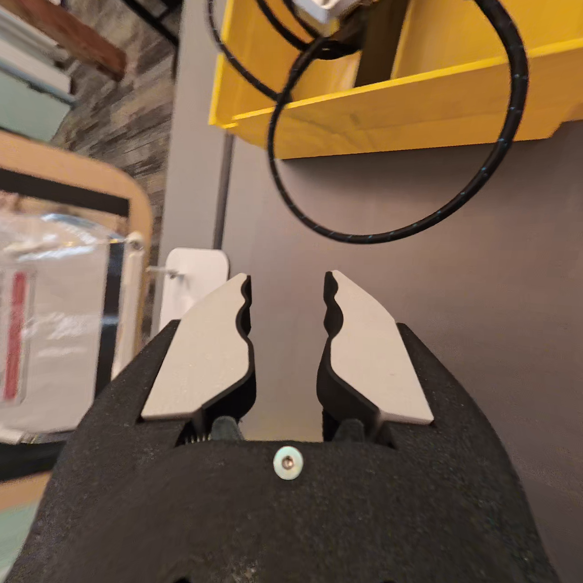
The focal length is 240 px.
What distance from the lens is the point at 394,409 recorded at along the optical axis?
0.208 ft

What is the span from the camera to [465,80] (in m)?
0.14

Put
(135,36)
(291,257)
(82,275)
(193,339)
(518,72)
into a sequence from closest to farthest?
(193,339), (518,72), (82,275), (291,257), (135,36)

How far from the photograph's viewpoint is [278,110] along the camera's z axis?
0.626 feet

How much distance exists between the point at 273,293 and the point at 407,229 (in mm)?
213

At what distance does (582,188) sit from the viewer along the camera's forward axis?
179mm

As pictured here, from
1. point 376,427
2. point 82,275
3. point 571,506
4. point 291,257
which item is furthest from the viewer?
point 291,257

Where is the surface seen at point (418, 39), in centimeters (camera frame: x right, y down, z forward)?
(12.4, -24.5, 23.8)

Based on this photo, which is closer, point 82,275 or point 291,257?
point 82,275

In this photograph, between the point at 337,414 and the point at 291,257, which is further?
the point at 291,257

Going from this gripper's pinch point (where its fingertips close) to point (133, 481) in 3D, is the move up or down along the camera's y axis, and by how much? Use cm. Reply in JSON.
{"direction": "down", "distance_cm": 4.5}

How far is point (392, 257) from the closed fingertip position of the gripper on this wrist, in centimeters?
15.0

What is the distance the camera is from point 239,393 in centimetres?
6.9

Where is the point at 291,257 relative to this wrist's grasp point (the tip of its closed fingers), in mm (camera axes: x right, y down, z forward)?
(1, -35, 170)

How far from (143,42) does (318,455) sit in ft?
10.07

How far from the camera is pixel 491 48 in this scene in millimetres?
207

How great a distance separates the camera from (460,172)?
0.22m

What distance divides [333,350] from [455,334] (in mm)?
192

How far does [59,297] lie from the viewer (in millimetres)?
232

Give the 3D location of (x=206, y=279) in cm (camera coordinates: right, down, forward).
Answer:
(-13.9, -2.0, 39.8)

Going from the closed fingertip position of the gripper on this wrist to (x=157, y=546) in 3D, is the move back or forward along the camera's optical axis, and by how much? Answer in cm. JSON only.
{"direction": "back", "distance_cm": 10.5}

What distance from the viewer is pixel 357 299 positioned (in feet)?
0.34

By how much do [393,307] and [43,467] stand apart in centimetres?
37.9

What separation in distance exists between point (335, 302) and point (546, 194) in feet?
0.70

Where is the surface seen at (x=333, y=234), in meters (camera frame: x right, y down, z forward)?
(0.029, -0.040, 0.169)

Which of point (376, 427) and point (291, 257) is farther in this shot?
point (291, 257)

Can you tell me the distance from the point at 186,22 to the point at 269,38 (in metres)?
0.33
